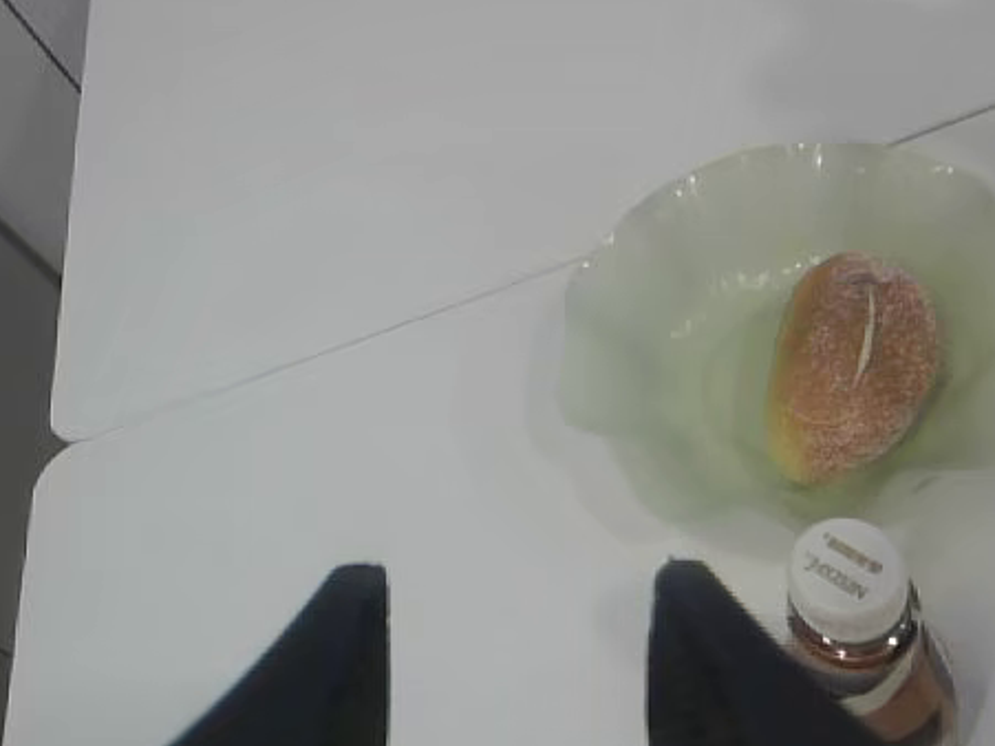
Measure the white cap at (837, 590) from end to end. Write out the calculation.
Real span: about 3.2 cm
Opposite edges: (806, 621), (888, 540)
Apparent span = sqrt((888 - 806)^2 + (621 - 540)^2) = 115 px
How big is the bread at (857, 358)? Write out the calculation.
Real span: about 10.0 cm
Opposite edges: (835, 478), (876, 259)
Apparent span = sqrt((876 - 835)^2 + (478 - 259)^2) = 223 px
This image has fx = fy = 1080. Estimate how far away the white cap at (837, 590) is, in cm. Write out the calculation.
Distance = focal length * real span / apparent span = 1080 * 3.2 / 115 = 30.1 cm
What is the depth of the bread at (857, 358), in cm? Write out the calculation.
Distance = focal length * real span / apparent span = 1080 * 10.0 / 223 = 48.4 cm
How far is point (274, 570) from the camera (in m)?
0.570
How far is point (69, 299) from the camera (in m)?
0.761
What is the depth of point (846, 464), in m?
0.465
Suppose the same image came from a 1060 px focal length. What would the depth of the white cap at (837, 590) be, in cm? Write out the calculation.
Distance = focal length * real span / apparent span = 1060 * 3.2 / 115 = 29.5 cm
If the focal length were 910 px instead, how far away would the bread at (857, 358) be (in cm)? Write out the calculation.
Distance = focal length * real span / apparent span = 910 * 10.0 / 223 = 40.8 cm
